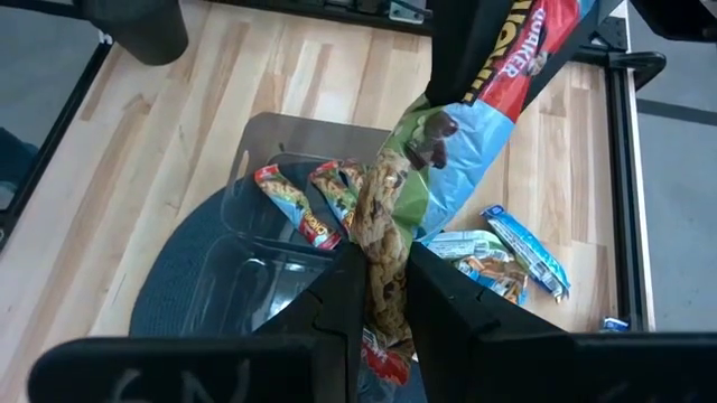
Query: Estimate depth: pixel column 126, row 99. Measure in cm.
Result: Approx. 50.1 centimeters.
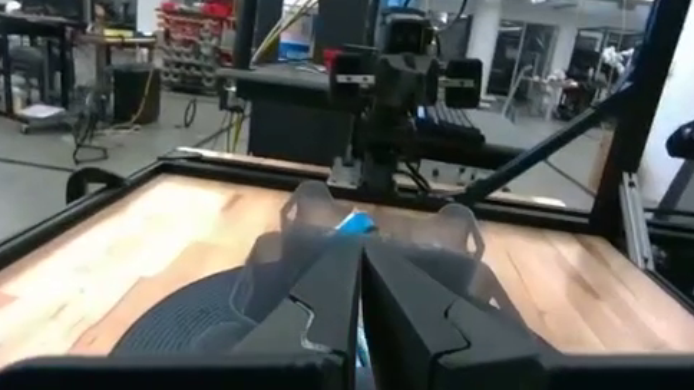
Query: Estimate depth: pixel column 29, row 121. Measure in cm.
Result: Approx. 287.1 centimeters.
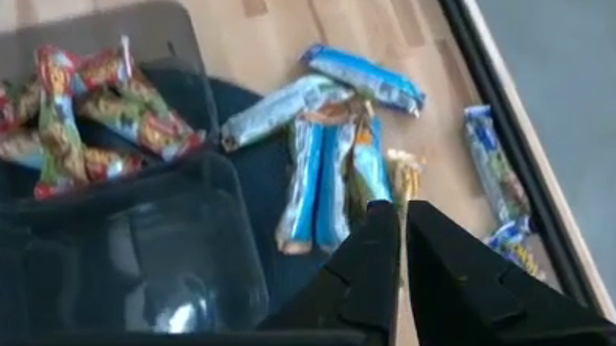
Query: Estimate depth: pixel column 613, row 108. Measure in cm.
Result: Approx. 143.8 centimeters.
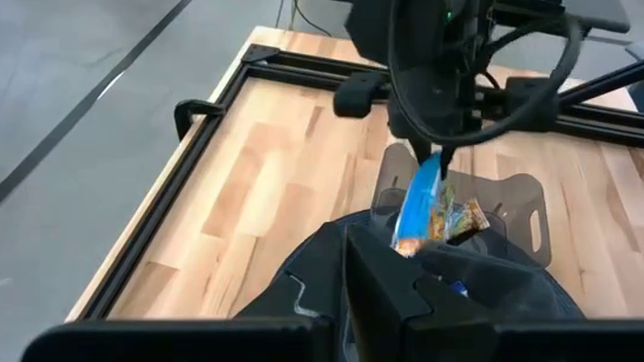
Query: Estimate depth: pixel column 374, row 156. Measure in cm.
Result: Approx. 59.9 centimeters.
